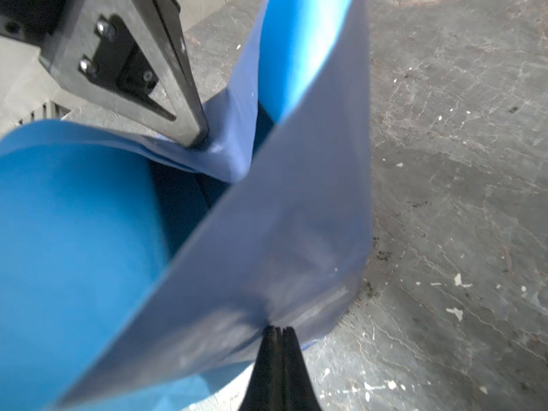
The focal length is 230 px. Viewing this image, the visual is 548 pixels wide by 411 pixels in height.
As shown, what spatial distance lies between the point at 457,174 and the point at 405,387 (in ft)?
0.59

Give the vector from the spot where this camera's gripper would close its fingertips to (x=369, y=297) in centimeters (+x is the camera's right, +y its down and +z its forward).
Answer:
(8.0, 2.4, 10.3)

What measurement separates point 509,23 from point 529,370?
34.6 centimetres

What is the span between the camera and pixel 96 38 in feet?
0.37

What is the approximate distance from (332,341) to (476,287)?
12.3cm

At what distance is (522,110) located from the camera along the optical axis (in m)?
0.22

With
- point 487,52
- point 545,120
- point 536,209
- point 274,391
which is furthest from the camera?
point 487,52

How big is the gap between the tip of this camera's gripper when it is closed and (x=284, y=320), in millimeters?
9

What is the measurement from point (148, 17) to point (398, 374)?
0.27 m

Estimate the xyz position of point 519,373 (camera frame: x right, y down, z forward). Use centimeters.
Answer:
(17.2, 10.9, 15.4)

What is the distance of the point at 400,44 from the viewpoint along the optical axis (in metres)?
0.30

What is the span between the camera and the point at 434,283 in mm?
188

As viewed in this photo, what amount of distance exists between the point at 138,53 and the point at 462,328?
28.0 cm

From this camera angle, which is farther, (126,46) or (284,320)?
(126,46)

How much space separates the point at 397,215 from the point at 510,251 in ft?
0.29

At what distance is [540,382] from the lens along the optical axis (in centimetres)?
15.0

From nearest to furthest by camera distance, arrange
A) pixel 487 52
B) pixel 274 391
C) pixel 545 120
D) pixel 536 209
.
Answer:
pixel 274 391 → pixel 536 209 → pixel 545 120 → pixel 487 52

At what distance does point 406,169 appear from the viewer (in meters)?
0.23

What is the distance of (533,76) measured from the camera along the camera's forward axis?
0.763ft

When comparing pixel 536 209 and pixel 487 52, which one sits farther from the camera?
pixel 487 52

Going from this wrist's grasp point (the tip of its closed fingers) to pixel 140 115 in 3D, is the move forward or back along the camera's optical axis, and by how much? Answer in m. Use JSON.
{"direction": "forward", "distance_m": 0.034}

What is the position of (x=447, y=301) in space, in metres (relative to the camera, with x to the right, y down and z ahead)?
(0.141, 0.073, 0.181)

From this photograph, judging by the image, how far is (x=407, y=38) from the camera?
11.89 inches

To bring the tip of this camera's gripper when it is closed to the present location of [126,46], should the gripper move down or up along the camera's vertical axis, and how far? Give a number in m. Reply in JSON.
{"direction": "up", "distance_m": 0.129}

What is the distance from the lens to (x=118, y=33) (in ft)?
0.39

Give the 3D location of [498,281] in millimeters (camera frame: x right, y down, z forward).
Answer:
(179, 56, 176)

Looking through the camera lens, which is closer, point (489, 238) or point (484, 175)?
point (489, 238)
